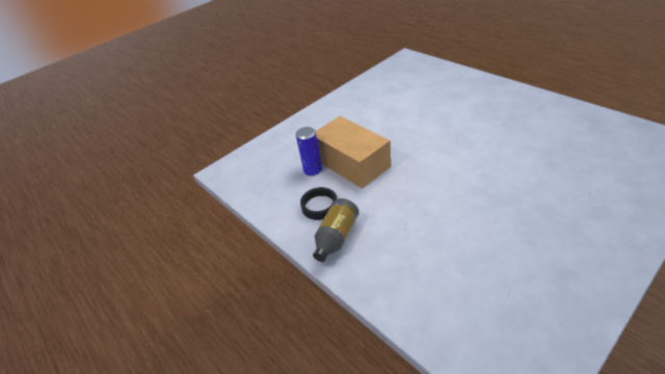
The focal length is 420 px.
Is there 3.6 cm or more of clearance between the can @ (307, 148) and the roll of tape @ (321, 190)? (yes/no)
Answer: yes
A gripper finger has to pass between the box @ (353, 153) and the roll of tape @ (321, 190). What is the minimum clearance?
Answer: 6.9 cm
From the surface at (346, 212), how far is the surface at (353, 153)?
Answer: 18.1 cm
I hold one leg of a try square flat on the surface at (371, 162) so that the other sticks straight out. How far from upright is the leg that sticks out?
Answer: 90°
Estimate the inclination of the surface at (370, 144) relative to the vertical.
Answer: 90°
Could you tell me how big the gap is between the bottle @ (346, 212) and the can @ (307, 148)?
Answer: 16.1 cm
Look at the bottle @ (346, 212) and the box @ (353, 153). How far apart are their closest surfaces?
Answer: 10.7 cm
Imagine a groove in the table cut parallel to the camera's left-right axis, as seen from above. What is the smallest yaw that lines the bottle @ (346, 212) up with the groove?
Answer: 66°
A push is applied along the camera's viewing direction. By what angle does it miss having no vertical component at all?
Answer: 42°
